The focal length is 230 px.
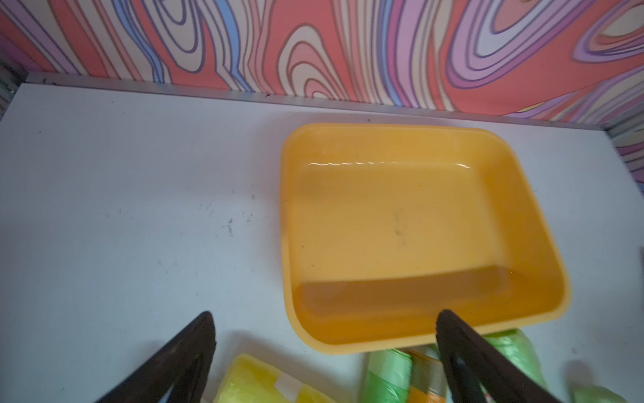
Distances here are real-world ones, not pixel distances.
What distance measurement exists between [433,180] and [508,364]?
1.149ft

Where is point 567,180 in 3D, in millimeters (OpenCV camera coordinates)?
(479, -32, 440)

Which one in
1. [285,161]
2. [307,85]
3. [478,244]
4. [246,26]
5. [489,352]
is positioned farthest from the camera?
[307,85]

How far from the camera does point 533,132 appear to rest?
47.5cm

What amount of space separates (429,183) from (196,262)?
0.361m

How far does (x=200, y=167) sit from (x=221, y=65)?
0.542 ft

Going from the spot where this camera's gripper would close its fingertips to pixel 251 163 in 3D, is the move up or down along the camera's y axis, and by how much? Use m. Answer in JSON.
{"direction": "up", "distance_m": 0.099}

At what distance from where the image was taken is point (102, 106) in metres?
0.333

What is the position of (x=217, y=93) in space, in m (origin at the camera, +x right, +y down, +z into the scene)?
(-0.183, -0.170, 0.392)

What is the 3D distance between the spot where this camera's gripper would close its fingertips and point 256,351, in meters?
0.212

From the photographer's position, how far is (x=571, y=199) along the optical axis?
0.424 metres

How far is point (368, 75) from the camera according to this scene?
0.398 meters

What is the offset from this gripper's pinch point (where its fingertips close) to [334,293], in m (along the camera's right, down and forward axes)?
(0.015, 0.065, 0.196)

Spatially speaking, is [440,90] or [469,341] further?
[440,90]

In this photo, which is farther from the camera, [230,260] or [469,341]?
[230,260]

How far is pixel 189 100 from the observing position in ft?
1.191

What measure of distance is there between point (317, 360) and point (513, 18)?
20.56 inches

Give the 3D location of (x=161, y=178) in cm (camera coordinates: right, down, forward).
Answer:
(-22.2, -2.5, 31.0)

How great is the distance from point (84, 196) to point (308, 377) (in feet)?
1.140

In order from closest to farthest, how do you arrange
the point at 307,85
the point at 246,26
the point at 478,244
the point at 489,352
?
the point at 489,352, the point at 246,26, the point at 478,244, the point at 307,85

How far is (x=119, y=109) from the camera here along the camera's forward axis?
336 millimetres

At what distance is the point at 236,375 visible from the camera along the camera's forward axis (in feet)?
0.707

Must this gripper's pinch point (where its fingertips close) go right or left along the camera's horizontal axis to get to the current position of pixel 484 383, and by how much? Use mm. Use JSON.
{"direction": "right", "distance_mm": 47}

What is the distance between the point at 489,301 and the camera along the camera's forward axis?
0.316 metres

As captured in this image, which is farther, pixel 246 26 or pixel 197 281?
pixel 246 26

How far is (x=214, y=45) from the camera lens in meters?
0.338

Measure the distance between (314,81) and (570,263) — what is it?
51.8 cm
